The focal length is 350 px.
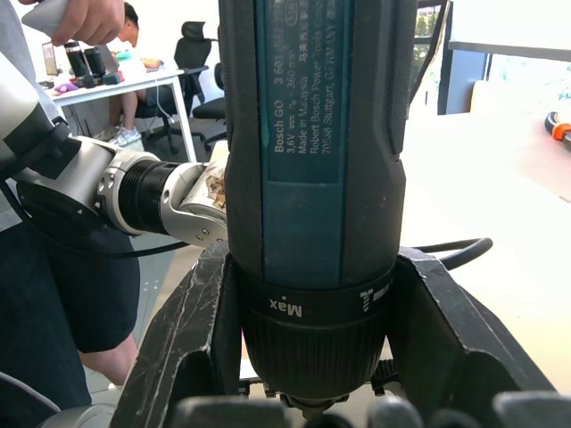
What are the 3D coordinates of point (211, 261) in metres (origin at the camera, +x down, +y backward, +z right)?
(0.011, -0.076, -0.016)

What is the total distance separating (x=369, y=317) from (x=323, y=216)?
2.7 centimetres

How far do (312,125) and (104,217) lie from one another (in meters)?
0.24

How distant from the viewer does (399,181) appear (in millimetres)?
66

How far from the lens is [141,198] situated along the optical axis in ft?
0.81

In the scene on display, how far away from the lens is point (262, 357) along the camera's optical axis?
8.4 centimetres

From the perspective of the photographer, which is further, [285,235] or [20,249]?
[20,249]

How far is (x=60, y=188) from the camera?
24.8cm

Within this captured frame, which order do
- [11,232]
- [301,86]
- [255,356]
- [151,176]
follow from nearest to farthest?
[301,86], [255,356], [151,176], [11,232]

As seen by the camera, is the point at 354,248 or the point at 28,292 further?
the point at 28,292

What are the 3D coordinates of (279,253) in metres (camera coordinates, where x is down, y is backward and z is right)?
(0.008, -0.068, -0.001)

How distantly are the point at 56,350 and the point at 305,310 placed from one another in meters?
0.62

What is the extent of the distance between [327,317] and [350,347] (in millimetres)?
12

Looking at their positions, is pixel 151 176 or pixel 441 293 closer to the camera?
pixel 441 293

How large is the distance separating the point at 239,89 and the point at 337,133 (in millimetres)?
19

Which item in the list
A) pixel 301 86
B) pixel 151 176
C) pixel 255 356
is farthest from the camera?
pixel 151 176

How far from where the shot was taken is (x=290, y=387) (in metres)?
0.09

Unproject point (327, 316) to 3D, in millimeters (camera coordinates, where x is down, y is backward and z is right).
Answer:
(21, -71, 9)

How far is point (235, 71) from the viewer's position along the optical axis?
62mm

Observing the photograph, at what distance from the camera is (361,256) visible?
2.67 inches

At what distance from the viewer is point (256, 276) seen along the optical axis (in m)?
0.07

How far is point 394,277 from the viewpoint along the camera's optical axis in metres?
0.09

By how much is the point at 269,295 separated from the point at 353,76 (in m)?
0.04
